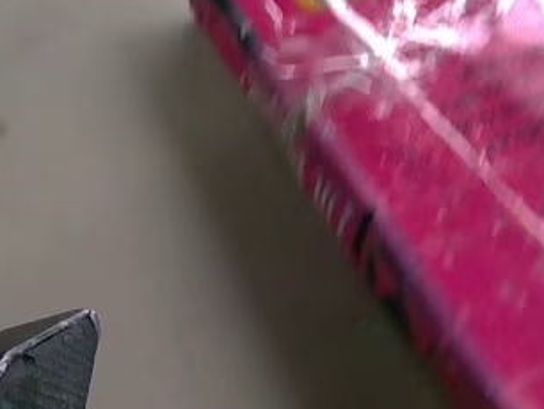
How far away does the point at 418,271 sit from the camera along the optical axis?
0.146 metres

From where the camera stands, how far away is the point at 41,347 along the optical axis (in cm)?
8.2

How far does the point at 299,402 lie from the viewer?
154mm

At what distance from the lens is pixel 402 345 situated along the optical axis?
0.538 feet

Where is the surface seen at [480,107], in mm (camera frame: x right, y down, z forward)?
(52, -24, 174)

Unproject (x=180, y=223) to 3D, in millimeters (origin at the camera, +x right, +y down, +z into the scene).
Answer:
(-24, 5, 189)

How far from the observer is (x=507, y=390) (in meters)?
0.125

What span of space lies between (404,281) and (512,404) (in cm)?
3.6

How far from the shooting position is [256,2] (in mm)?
206

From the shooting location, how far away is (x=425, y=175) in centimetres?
16.2

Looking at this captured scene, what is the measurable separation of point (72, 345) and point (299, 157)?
0.104 meters

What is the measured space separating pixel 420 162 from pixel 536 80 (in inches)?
1.61

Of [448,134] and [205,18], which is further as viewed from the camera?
[205,18]

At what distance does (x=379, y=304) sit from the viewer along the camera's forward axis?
168 millimetres

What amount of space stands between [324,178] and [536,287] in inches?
2.32

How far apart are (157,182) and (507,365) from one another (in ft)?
0.368

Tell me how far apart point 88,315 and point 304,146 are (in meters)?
0.093

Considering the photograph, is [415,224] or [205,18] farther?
[205,18]

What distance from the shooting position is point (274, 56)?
0.631 feet

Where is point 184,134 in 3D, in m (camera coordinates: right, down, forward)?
(-0.027, -0.021, 0.215)
